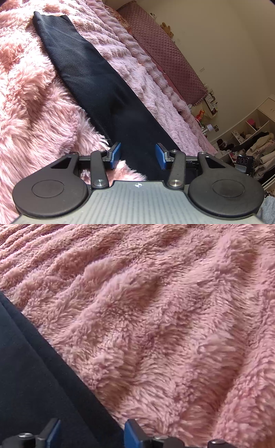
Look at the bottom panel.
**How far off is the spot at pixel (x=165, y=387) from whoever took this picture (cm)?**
I'd say 18.9 centimeters.

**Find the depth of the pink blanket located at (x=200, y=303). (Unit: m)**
Close to 0.245 meters.

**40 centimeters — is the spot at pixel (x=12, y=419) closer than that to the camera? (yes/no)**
yes

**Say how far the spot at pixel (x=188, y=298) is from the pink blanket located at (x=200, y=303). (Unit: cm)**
I get 1.5 centimeters.

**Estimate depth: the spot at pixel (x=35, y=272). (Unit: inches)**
I'd estimate 14.3 inches.

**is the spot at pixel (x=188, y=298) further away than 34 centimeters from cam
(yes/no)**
no

